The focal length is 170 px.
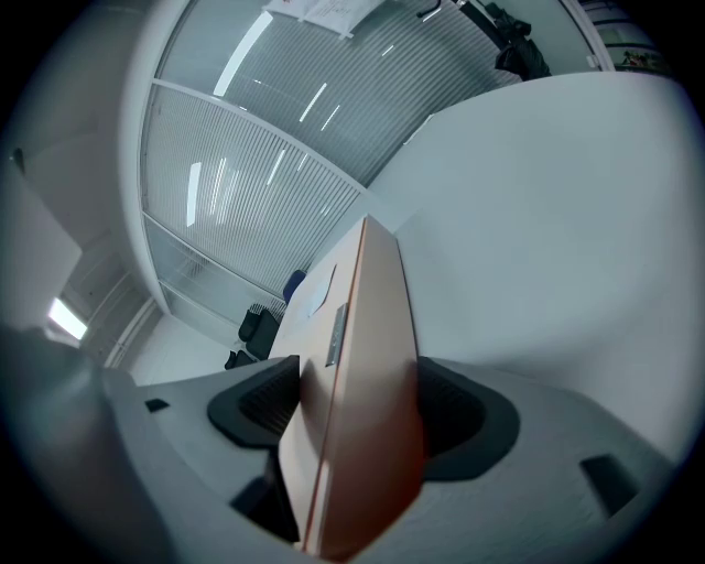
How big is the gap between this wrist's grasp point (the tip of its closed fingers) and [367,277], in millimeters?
56

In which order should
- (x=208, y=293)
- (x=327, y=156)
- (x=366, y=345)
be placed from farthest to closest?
1. (x=208, y=293)
2. (x=327, y=156)
3. (x=366, y=345)

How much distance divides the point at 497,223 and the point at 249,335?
180.1 centimetres

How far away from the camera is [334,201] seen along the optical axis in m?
0.803

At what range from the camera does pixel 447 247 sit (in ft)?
0.437

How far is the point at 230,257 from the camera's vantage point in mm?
1071

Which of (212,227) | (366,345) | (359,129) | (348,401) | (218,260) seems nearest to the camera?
(348,401)

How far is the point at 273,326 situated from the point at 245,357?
1.388 metres

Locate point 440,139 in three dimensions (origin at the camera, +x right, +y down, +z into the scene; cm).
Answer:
(18.6, -29.8, 27.5)

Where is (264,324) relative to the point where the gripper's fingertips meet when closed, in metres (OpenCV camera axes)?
(-0.822, 0.390, 1.305)

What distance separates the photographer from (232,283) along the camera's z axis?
4.183 feet

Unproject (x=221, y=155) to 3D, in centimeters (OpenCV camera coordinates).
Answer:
(-71.2, -65.5, 63.7)

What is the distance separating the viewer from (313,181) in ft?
2.434

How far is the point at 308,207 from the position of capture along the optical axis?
2.733 ft

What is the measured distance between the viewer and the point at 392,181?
421 mm

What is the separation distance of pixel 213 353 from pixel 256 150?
305.9cm

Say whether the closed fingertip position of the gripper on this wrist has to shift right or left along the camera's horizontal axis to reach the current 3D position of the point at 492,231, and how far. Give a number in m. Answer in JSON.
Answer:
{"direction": "right", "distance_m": 0.107}

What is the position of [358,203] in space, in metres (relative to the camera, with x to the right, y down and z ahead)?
(0.021, -0.330, 0.706)

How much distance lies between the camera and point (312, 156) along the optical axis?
0.646m

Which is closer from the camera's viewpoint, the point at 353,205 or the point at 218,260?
the point at 353,205

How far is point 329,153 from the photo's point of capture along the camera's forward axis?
662 millimetres

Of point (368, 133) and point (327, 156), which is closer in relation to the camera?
point (368, 133)

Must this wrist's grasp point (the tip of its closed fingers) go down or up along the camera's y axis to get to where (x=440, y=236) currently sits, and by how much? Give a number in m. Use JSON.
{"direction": "up", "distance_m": 0.093}

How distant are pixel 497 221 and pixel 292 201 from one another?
0.911 metres

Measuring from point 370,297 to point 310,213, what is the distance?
0.867 meters

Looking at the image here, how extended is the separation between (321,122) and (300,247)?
679 millimetres

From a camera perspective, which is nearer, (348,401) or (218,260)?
(348,401)
